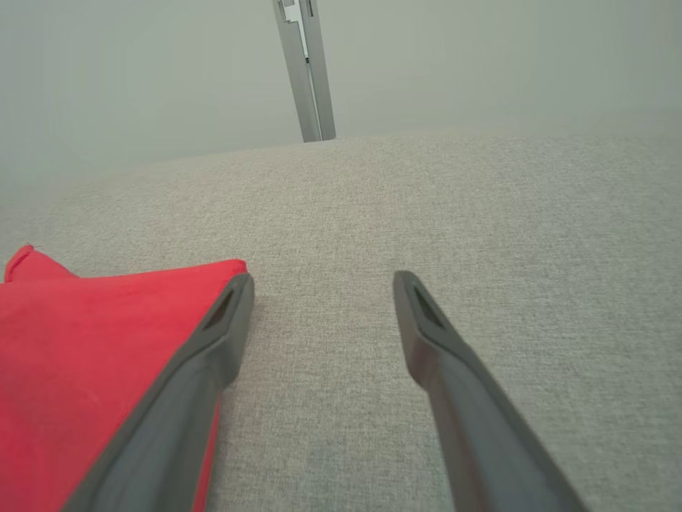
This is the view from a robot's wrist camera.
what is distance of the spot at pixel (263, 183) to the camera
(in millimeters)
Roughly 338 mm.

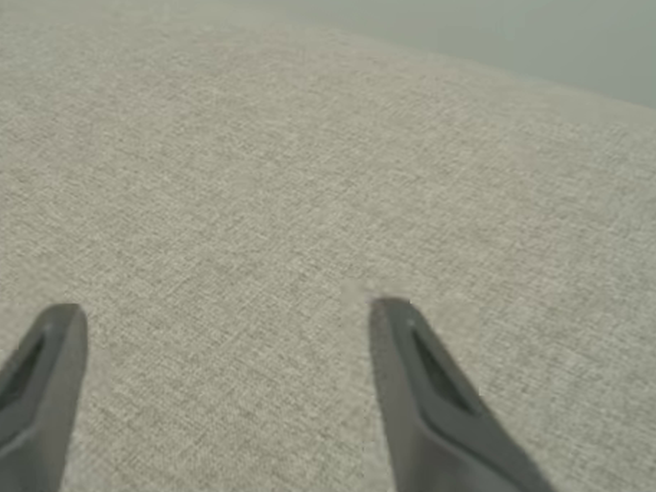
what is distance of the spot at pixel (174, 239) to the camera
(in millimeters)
Roughly 225 mm.

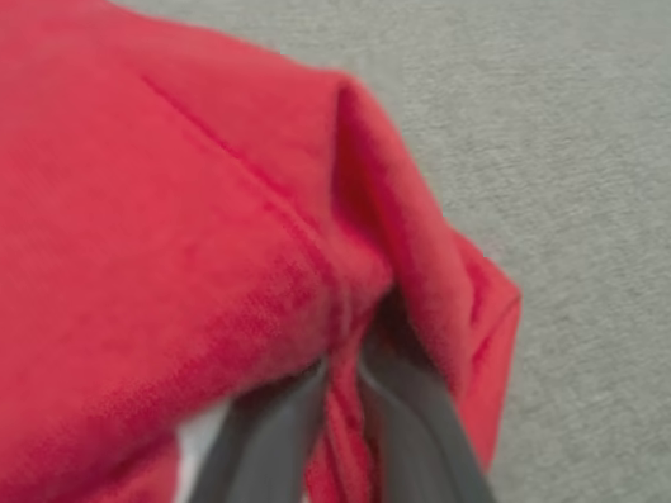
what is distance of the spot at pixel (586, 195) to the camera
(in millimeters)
Roughly 186 mm.

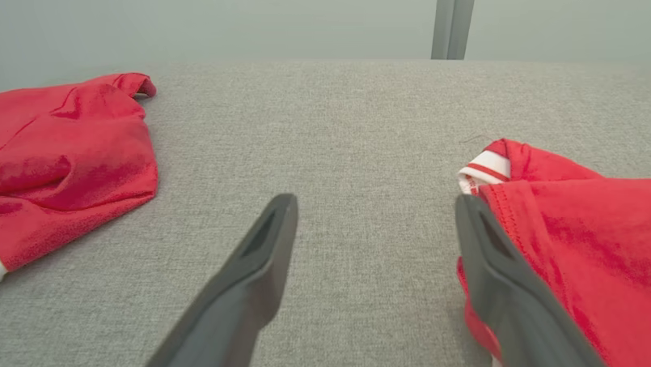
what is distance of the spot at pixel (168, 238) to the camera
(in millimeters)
Roughly 229 mm.

